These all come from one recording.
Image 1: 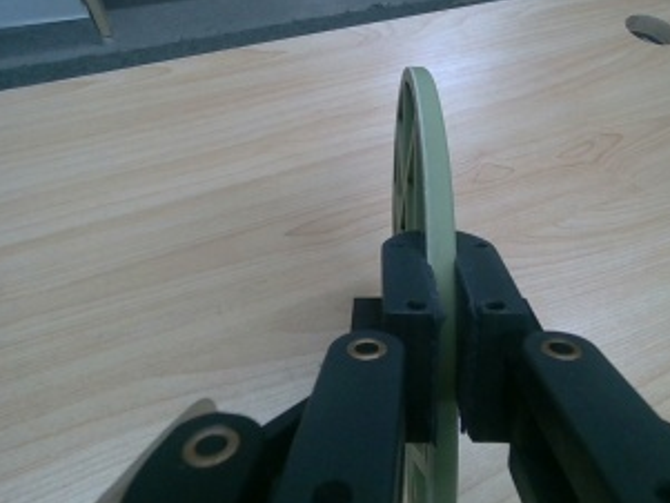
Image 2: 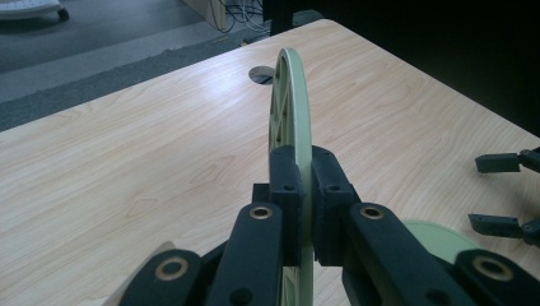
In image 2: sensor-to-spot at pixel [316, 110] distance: 399 mm
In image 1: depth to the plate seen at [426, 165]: 105 mm
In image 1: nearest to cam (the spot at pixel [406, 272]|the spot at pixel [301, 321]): the spot at pixel [406, 272]
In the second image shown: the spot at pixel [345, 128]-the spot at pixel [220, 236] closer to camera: the spot at pixel [220, 236]
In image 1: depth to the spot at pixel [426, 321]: 77 mm
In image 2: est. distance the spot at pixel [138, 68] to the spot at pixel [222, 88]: 1097 mm
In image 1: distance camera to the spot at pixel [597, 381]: 62 mm
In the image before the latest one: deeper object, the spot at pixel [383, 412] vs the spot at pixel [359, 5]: the spot at pixel [359, 5]
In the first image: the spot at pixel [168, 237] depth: 276 mm
